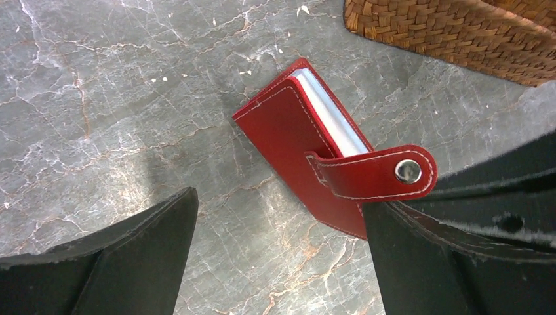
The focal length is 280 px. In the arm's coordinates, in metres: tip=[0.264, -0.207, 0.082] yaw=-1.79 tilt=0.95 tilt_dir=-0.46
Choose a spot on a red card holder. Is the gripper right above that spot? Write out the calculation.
Red card holder: at (334, 180)
Going straight down, the gripper lands at: (249, 185)
Offset right in the picture ≈ 0.020 m
Offset up in the picture ≈ 0.007 m
Picture right, in the arm's axes = (cos(yaw), sin(yaw)) = (cos(-1.79), sin(-1.79)) = (-0.217, -0.976)
Picture up, in the arm's axes = (-sin(yaw), cos(yaw)) = (0.976, -0.217)
Move = offset right × picture right + offset up × picture up = 0.020 × (-0.217, -0.976) + 0.007 × (0.976, -0.217) = (0.002, -0.021) m
Goal = tip + move = (0.264, -0.207) + (0.002, -0.021) = (0.266, -0.228) m
Length of the move = √(0.002² + (-0.021)²) = 0.021 m
Lined up (within 0.02 m)? 0.021 ≥ 0.02, so no
